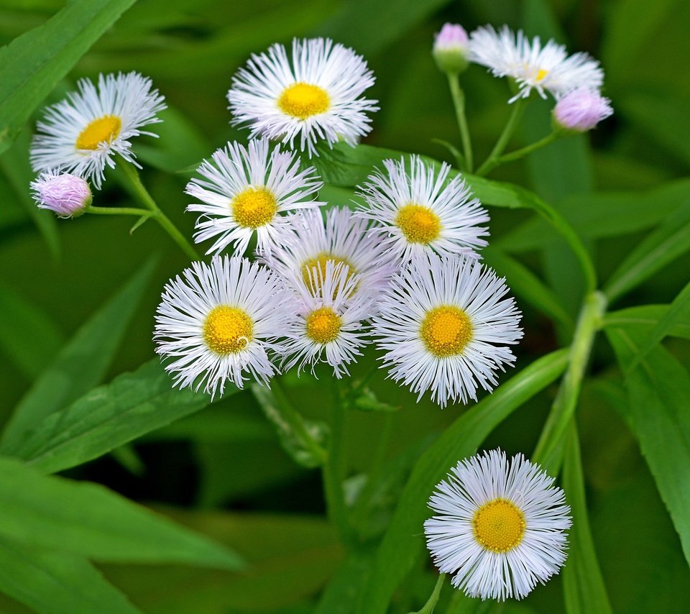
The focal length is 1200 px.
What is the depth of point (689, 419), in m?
0.184
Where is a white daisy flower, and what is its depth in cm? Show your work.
Location: (497, 526)
Endpoints: (484, 453), (510, 597)
Size in the image = sqrt((510 - 484)^2 + (597 - 453)^2) = 146 px
Physical size ≈ 2.0 cm
Distance from the camera = focal length * physical size / size in the image = 1200 * 2.0 / 146 = 16.4 cm
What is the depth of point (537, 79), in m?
0.196
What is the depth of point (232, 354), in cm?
16.6
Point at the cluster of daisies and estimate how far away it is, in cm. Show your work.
Location: (346, 262)
Endpoints: (139, 76), (566, 529)
Size in the image = sqrt((566 - 139)^2 + (529 - 76)^2) = 623 px
Physical size ≈ 8.8 cm
Distance from the camera = focal length * physical size / size in the image = 1200 * 8.8 / 623 = 17.0 cm
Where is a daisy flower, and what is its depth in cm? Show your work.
Location: (445, 328)
Endpoints: (434, 254), (464, 402)
Size in the image = sqrt((464 - 434)^2 + (402 - 254)^2) = 151 px
Physical size ≈ 2.1 cm
Distance from the camera = focal length * physical size / size in the image = 1200 * 2.1 / 151 = 16.7 cm
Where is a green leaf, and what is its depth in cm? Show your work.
Location: (107, 419)
Endpoints: (6, 454), (234, 389)
Size in the image = sqrt((234 - 6)^2 + (454 - 389)^2) = 237 px
Physical size ≈ 3.5 cm
Distance from the camera = focal length * physical size / size in the image = 1200 * 3.5 / 237 = 17.7 cm
